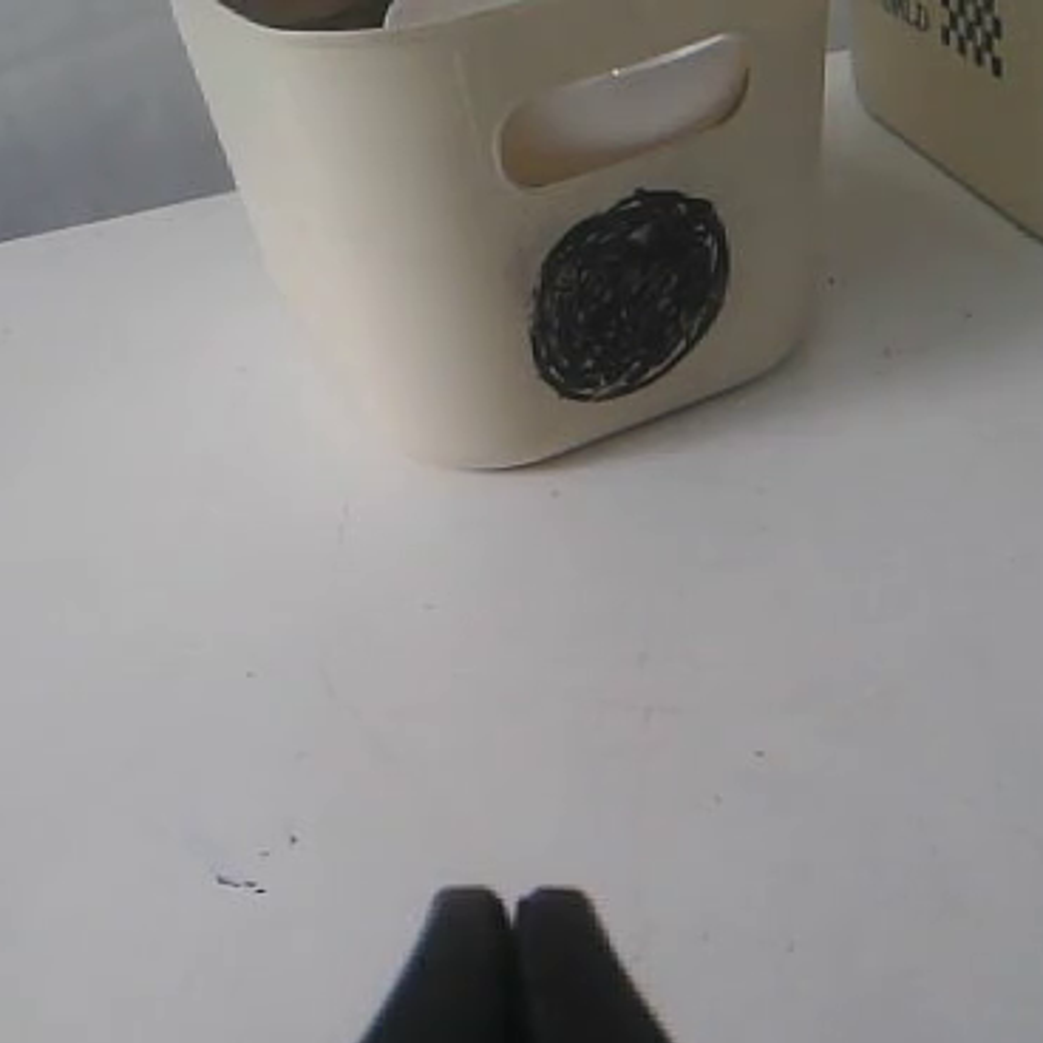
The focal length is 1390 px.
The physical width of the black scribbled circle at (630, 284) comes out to 2.8 in.
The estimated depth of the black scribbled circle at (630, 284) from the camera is 16.9 in.
